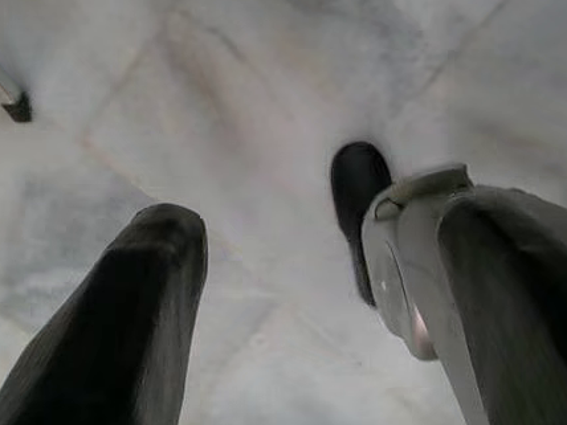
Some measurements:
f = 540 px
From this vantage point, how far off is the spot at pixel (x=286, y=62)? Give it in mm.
I'd say 607 mm.

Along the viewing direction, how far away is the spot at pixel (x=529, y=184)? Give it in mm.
I'd estimate 606 mm.

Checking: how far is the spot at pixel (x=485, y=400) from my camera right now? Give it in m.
0.086 m, roughly.

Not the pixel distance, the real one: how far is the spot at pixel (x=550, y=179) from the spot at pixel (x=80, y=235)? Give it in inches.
Best guess: 22.1 in.

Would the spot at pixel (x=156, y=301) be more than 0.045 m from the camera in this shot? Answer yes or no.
yes

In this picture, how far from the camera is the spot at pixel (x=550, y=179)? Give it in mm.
I'd say 603 mm.

